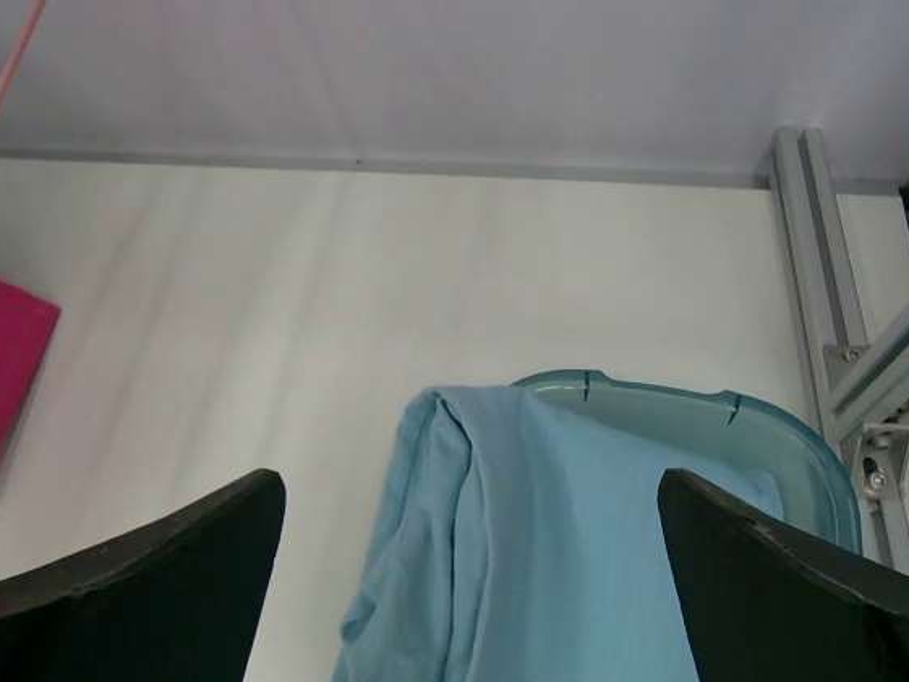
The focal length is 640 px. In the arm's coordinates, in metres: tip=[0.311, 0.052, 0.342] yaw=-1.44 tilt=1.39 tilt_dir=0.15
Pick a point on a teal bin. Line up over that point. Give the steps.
Teal bin: at (739, 430)
Going straight down, the gripper lands at: (506, 629)
Error right in the picture ≈ 0.157 m
Error up in the picture ≈ 0.134 m
Picture right, in the arm's axes = (cos(yaw), sin(yaw)) = (cos(-1.44), sin(-1.44)) = (0.130, -0.991)
Picture up, in the arm's axes = (-sin(yaw), cos(yaw)) = (0.991, 0.130)
Move = error right × picture right + error up × picture up = 0.157 × (0.130, -0.991) + 0.134 × (0.991, 0.130) = (0.153, -0.138) m
Goal = tip + move = (0.311, 0.052) + (0.153, -0.138) = (0.464, -0.086) m
Distance to move = √(0.153² + (-0.138)²) = 0.206 m
Lined up before moving (within 0.02 m)? 0.206 ≥ 0.02, so no
